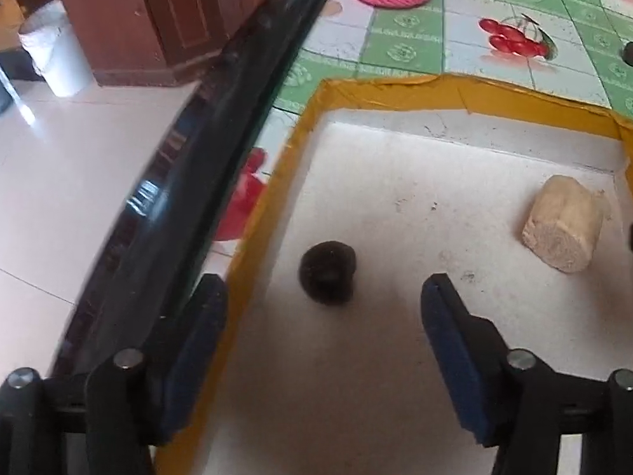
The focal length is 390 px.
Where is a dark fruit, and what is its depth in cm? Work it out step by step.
Position in the image: (326, 270)
Endpoints: (327, 241), (327, 306)
Size in the image = 306 - 241 = 65 px
Physical size ~ 2.6 cm
Depth = focal length * physical size / size in the image = 390 * 2.6 / 65 = 15.6 cm
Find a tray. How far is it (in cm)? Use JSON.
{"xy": [456, 96], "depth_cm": 18.2}
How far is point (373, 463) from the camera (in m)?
0.117
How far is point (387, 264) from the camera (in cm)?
16.7
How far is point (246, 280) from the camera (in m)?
0.146
